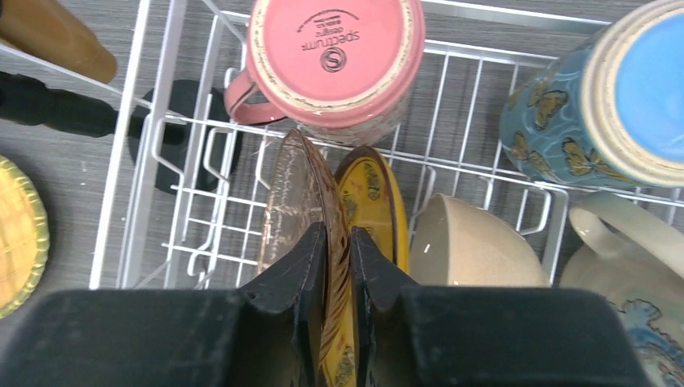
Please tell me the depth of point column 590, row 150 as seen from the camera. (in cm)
16.3 cm
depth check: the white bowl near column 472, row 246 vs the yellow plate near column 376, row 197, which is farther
the yellow plate
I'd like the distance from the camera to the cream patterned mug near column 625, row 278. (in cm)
21.2 cm
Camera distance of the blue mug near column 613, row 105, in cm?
15.1 cm
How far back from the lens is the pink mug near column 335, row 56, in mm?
164 mm
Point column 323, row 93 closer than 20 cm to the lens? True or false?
true
